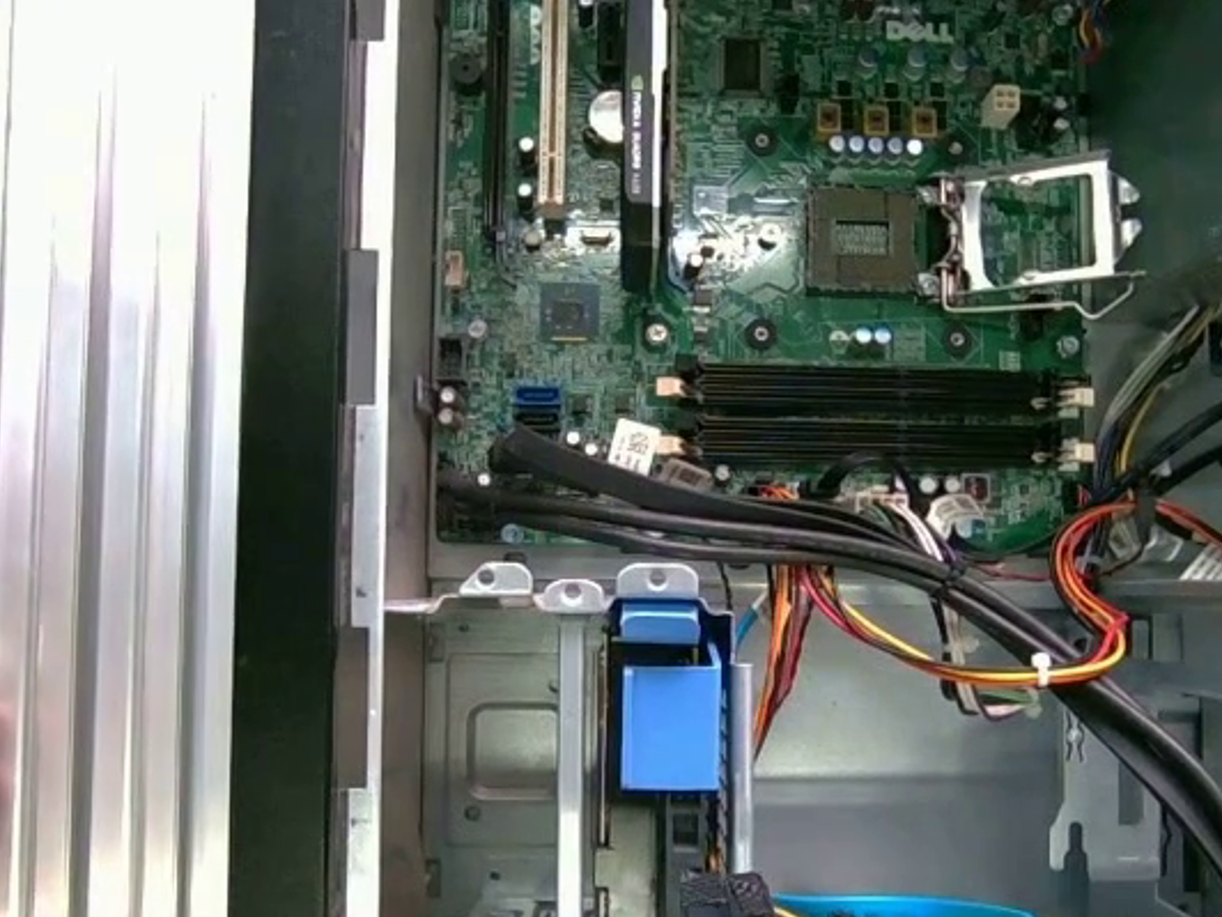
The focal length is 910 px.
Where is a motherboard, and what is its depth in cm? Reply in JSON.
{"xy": [699, 221], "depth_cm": 34.1}
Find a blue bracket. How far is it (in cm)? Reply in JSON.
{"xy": [667, 702], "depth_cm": 19.2}
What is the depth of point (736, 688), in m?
0.204
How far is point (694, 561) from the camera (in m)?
0.287
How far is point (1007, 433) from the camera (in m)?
0.337
